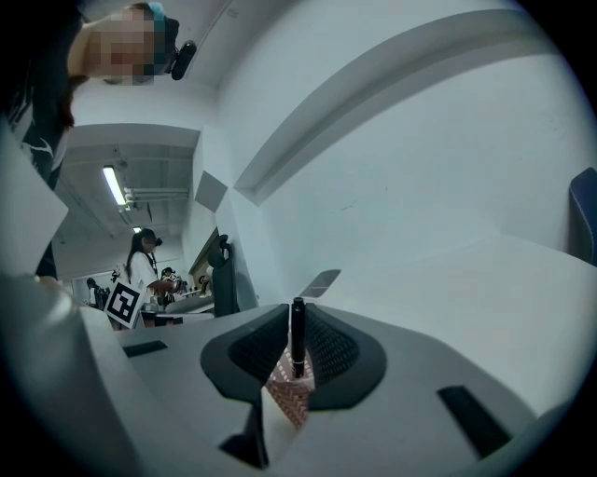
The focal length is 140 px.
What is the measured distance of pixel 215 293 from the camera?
2.906ft

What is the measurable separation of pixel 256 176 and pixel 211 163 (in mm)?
354

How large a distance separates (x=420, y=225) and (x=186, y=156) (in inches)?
132.05

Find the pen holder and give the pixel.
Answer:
(290,397)

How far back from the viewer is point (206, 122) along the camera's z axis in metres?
0.98

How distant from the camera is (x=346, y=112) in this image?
488 mm

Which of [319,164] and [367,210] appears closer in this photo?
[367,210]

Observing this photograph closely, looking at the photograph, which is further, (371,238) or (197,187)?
(197,187)

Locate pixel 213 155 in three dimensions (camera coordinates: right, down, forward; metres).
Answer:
(-0.631, -0.593, 0.860)

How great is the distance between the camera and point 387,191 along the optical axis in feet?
1.50

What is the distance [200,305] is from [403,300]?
1471 mm

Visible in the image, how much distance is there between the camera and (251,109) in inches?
26.57

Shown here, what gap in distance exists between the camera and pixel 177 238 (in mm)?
4979

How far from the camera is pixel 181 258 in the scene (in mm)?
4920

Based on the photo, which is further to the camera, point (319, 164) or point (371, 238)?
point (319, 164)

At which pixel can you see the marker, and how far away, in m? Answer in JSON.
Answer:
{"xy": [298, 335], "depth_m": 0.102}

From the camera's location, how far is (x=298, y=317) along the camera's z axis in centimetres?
10.3

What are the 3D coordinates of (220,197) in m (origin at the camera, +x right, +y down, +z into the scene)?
(-0.602, -0.289, 0.983)

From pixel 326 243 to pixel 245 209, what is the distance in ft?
1.99
